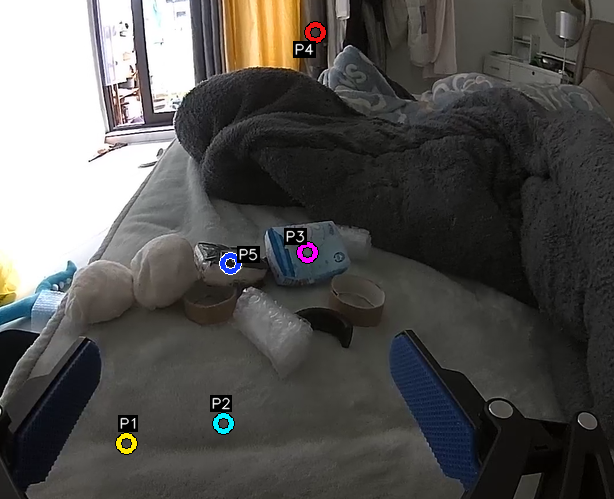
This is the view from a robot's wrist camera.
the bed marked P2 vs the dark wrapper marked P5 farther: The dark wrapper.
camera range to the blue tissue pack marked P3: 33.9 cm.
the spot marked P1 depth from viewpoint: 18.1 cm.
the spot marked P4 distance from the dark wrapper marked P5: 183.8 cm.
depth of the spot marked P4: 169.4 cm.
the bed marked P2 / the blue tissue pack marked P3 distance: 18.0 cm.
